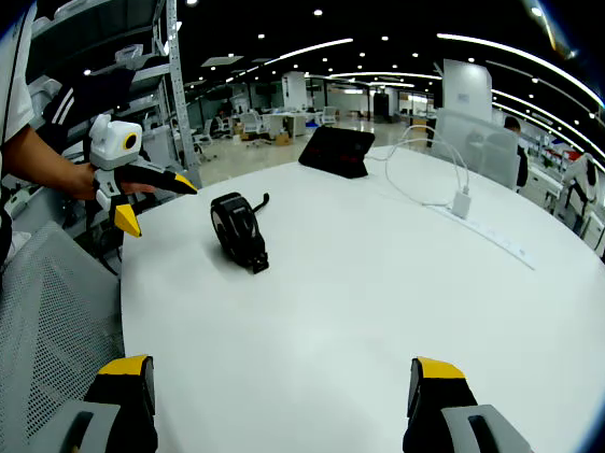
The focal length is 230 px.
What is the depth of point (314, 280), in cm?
27.0
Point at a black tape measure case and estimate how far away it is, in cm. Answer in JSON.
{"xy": [235, 225], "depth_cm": 27.7}
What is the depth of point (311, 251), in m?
0.316
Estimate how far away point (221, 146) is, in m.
4.409
